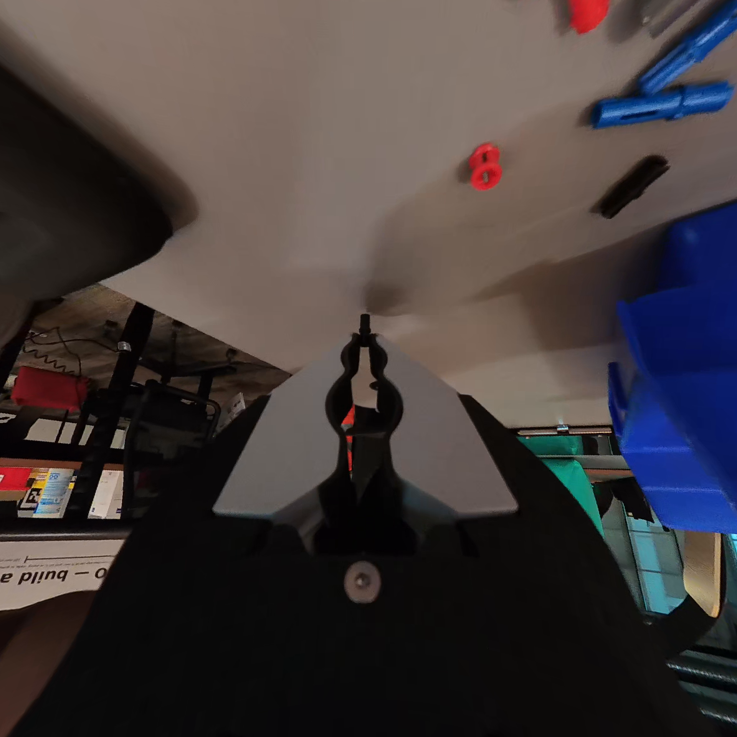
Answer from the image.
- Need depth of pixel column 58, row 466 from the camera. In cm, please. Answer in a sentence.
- Pixel column 58, row 466 appears at a camera distance of 134.4 cm.
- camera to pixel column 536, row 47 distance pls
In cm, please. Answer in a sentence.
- Pixel column 536, row 47 sits 6.2 cm from the camera.
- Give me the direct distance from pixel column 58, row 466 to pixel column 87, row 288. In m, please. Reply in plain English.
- Straight-line distance, pixel column 58, row 466 to pixel column 87, row 288: 0.794 m.
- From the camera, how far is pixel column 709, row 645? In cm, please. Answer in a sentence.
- The depth of pixel column 709, row 645 is 466.0 cm.
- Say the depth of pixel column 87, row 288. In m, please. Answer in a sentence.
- Pixel column 87, row 288 is at a depth of 1.405 m.
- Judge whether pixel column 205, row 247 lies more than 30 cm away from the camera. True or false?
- False
